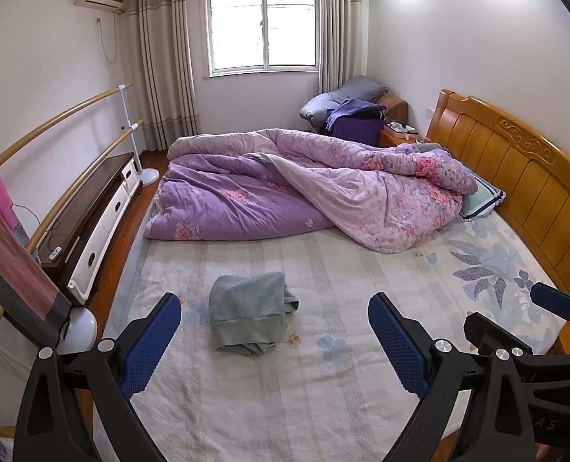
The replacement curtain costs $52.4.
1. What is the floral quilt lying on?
On the bed
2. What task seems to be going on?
The robot seems to be folding a grey garment on a bed.
3. The point at (x=334, y=193) or the grey garment at (x=249, y=309): which one is farther away from the camera?
The point at (x=334, y=193).
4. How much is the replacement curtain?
$52.4
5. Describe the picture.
A robot gripper is held over a bed with a folded grey cloth item and a rumpled purple and pink floral quilt, in a bedroom with a window, curtains and a wooden headboard.
